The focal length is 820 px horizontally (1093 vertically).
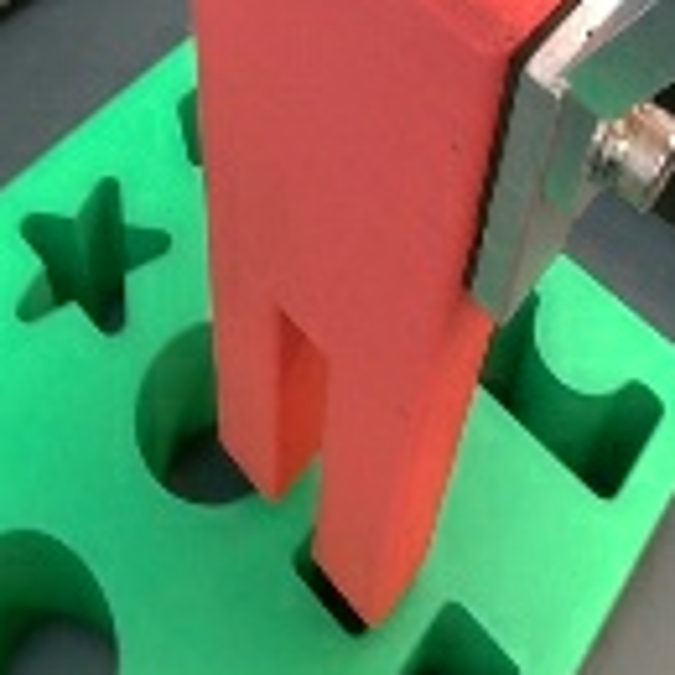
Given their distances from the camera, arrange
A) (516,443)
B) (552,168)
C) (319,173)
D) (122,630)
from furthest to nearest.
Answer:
(516,443) > (122,630) > (319,173) > (552,168)

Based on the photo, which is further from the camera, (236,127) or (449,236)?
(236,127)

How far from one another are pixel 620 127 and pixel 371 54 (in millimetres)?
36

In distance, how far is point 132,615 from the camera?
0.756ft

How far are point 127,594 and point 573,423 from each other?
15.3 cm

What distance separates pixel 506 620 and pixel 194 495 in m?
0.122

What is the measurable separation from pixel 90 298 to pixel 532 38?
251 millimetres

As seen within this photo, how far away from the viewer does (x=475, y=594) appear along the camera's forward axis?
23.8cm

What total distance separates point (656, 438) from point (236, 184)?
166mm

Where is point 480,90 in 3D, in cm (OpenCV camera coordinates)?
(1.9, -2.5, 10.7)

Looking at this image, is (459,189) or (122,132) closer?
(459,189)

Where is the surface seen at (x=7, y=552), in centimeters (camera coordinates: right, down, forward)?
(-10.0, 4.9, 24.5)

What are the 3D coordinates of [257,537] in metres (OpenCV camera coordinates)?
(-0.024, 0.044, 0.243)

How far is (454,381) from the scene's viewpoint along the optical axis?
15.9 centimetres

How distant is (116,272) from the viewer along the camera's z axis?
33.0 centimetres

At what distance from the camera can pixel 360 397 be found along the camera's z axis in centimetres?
16.7

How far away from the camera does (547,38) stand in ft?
0.351

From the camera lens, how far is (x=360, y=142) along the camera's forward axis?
12.9 cm

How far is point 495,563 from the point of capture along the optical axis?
24.3 centimetres

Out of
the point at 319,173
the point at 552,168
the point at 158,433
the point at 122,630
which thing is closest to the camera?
the point at 552,168

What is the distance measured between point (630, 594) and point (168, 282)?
182 millimetres

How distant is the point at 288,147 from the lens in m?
0.145

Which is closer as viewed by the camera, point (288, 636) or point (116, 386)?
point (288, 636)
